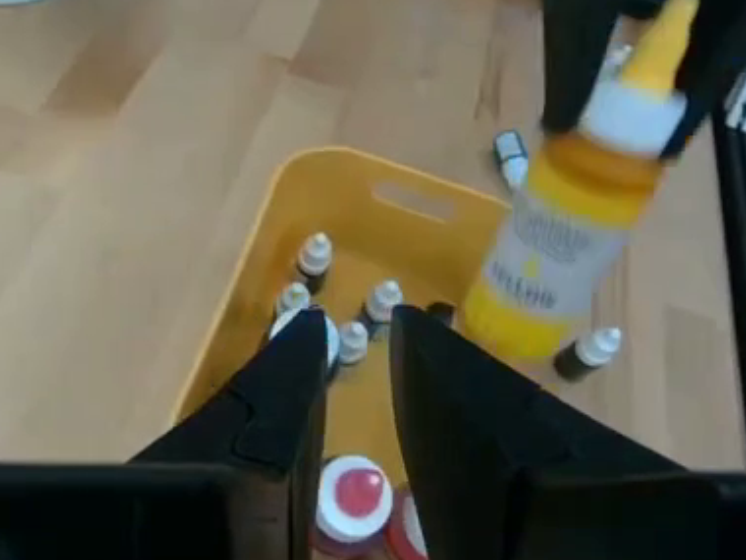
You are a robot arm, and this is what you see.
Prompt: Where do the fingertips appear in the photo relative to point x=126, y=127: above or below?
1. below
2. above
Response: 1

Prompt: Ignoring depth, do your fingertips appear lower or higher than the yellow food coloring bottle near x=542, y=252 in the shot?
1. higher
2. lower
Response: 2

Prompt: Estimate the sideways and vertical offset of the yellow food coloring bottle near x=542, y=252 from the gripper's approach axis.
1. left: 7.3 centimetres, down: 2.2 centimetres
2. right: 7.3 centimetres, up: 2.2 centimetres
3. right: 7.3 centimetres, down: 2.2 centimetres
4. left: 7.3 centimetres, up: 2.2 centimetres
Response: 3

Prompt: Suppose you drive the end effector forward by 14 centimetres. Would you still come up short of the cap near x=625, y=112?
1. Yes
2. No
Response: 2

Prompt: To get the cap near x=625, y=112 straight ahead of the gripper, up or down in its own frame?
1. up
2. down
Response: 1

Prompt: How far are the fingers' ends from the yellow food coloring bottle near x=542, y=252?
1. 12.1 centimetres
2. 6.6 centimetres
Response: 1

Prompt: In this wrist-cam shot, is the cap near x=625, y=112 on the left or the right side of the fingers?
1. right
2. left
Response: 1

